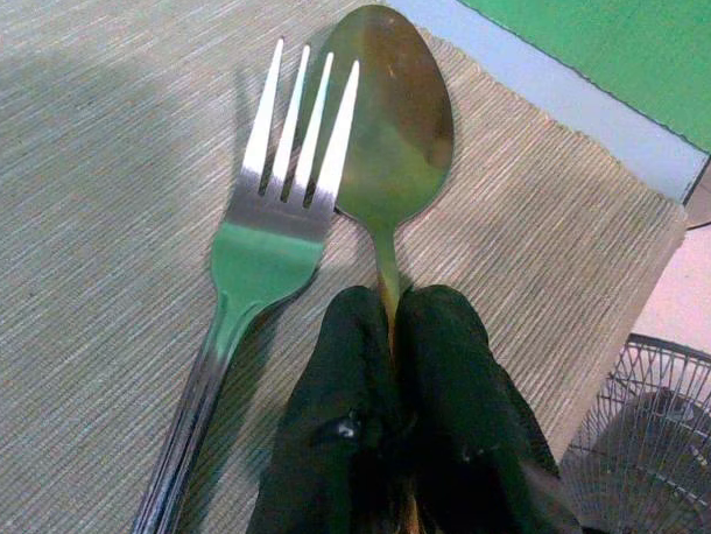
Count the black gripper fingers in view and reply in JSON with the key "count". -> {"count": 2}
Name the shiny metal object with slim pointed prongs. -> a fork
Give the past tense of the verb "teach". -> taught
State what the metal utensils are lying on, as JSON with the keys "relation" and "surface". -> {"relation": "on", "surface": "beige ribbed mat"}
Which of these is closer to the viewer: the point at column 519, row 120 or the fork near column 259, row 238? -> The fork near column 259, row 238.
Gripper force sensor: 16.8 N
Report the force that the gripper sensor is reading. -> The gripper force sensor reads 16.8 N.
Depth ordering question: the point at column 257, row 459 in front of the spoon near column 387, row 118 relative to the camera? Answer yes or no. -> Yes.
